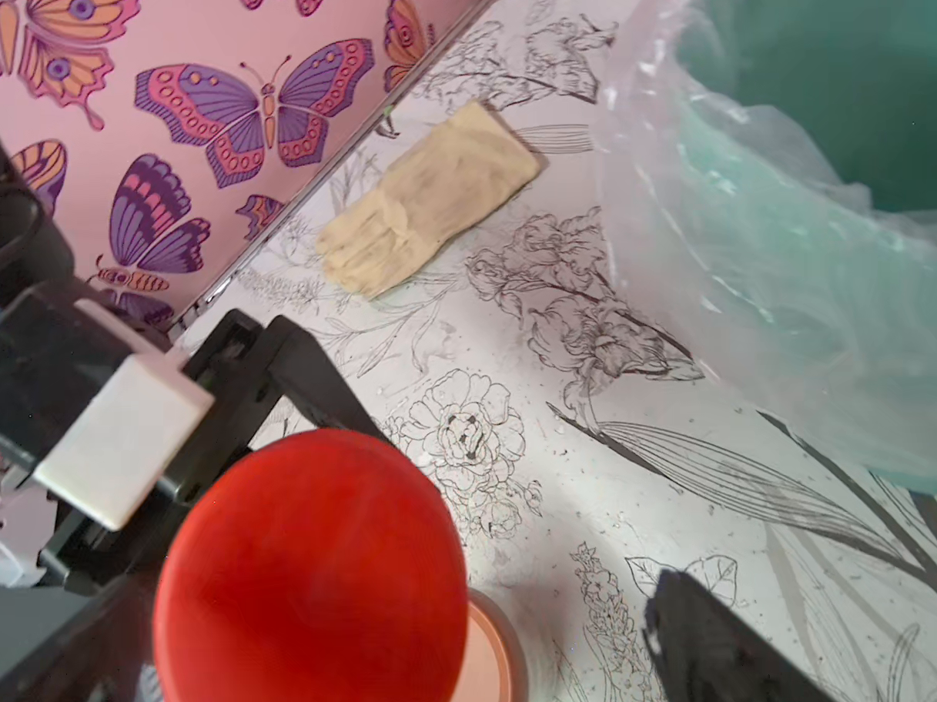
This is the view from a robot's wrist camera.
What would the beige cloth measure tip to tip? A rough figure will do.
24cm
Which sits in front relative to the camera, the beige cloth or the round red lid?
the round red lid
